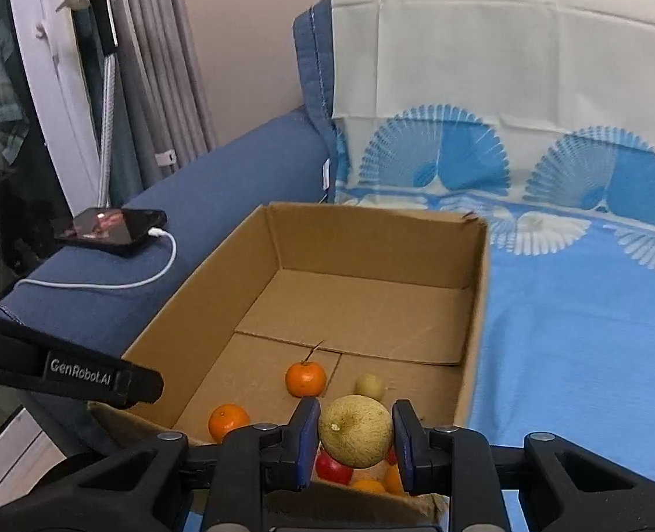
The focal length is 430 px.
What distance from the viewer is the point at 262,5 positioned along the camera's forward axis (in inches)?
36.17

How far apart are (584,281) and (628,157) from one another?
0.818 ft

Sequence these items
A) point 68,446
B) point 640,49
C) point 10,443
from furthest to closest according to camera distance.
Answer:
point 10,443, point 640,49, point 68,446

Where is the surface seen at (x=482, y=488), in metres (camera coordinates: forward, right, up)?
(0.066, 0.027, -0.039)

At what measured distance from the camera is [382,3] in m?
0.671

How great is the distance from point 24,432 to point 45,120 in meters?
0.856

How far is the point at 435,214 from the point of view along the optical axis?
487 millimetres

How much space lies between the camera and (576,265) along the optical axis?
555 millimetres

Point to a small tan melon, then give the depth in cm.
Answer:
(355, 432), 12.2 cm

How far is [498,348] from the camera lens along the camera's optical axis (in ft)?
1.513

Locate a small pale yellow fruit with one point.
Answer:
[368,385]

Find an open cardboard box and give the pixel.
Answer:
(472,324)

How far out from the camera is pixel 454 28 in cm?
63.3

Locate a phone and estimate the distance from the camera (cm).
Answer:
(114, 229), 47.1 cm

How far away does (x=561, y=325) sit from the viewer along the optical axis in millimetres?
473

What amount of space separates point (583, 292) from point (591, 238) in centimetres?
13.6

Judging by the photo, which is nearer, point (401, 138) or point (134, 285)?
point (134, 285)

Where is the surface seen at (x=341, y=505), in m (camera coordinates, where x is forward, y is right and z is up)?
(0.237, 0.007, -0.145)

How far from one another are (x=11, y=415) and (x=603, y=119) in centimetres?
152.4

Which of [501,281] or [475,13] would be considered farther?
[475,13]

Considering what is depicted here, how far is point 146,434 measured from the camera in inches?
11.33
